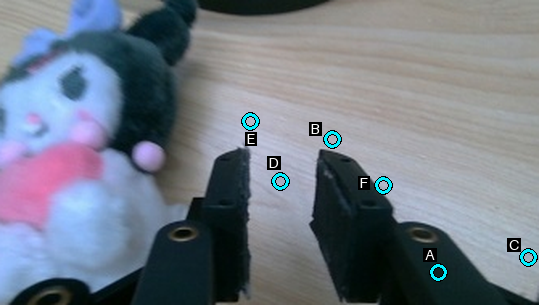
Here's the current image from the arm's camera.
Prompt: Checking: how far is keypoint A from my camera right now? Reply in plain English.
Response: From the viewpoint of this photo, keypoint A is 61 mm away.

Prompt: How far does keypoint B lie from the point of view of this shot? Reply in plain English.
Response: Measured from the camera, keypoint B is 154 mm away.

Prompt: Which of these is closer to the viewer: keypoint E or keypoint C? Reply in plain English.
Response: Of keypoint E and keypoint C, the shallower in depth is keypoint C.

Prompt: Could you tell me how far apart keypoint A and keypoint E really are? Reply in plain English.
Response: The actual distance between keypoint A and keypoint E is close to 112 mm.

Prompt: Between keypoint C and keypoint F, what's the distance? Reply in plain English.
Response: Keypoint C and keypoint F are 54 mm apart.

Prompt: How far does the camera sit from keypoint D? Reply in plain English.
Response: The estimated depth of keypoint D from the camera is 144 mm.

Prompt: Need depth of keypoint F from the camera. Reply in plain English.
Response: The image puts keypoint F at a depth of 142 mm.

